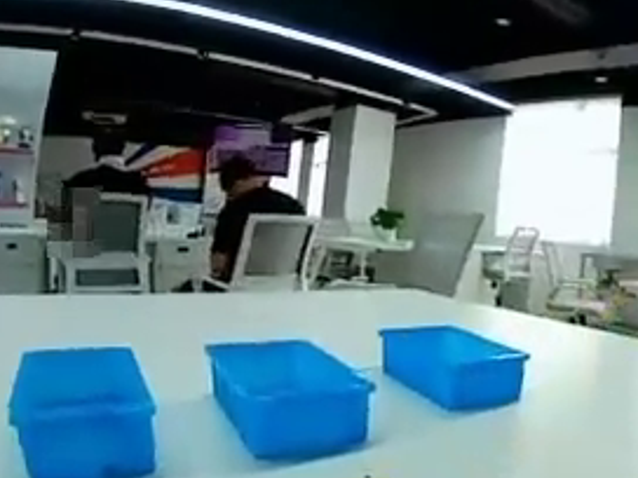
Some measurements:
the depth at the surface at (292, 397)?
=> About 38.9cm.
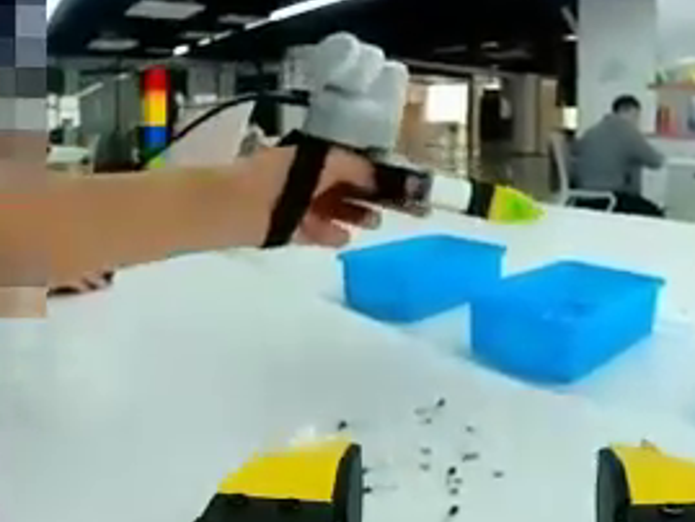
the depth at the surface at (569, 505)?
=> About 26.4cm.
